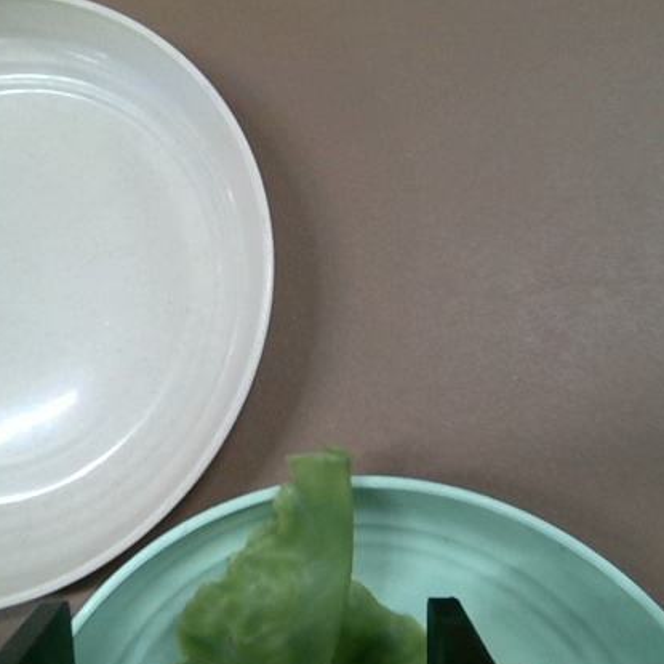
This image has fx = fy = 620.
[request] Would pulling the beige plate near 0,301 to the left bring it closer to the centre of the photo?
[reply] no
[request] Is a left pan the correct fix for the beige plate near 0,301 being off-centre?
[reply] yes
